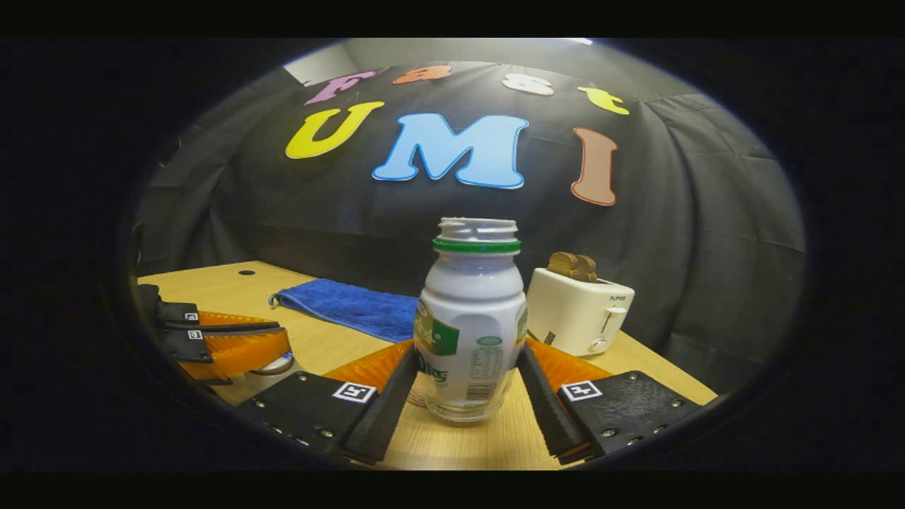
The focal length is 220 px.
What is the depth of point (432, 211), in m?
0.447
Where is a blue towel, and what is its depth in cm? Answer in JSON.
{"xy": [365, 309], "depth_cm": 33.7}
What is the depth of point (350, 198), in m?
0.455
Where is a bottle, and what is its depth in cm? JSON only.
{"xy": [472, 305], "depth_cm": 9.7}
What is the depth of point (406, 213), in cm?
45.4
